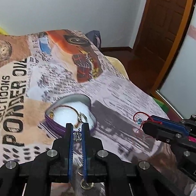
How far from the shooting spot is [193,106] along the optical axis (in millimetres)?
992

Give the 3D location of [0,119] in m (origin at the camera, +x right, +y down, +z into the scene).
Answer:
(-0.191, 0.045, 0.213)

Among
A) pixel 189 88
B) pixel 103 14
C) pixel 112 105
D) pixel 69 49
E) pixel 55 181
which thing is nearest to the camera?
pixel 55 181

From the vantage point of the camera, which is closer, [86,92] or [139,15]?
[86,92]

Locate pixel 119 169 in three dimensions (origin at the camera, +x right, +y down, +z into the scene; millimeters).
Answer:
(14, 41, 68)

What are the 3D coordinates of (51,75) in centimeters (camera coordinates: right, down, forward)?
(-12.6, -6.2, 34.7)

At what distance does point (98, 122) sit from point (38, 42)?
23.57 inches

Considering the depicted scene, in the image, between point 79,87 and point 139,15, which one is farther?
point 139,15

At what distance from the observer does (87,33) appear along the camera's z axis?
1458 mm

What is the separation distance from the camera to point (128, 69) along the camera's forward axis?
176.9 centimetres

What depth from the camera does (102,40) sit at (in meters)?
1.801

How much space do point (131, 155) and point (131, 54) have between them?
7.243ft

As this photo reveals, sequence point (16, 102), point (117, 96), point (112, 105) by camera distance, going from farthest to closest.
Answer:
1. point (117, 96)
2. point (112, 105)
3. point (16, 102)

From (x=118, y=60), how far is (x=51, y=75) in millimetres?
375

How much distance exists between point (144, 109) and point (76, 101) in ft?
0.586

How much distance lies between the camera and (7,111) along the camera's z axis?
0.733ft

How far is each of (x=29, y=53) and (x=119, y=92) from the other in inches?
16.06

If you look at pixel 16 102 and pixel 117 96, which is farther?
pixel 117 96

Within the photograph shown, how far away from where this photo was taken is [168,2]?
4.288 ft

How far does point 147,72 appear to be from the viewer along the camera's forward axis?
183.3 cm

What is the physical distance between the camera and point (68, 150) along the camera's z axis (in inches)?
3.37

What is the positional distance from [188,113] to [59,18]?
163.3cm

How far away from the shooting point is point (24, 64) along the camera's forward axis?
1.140 feet
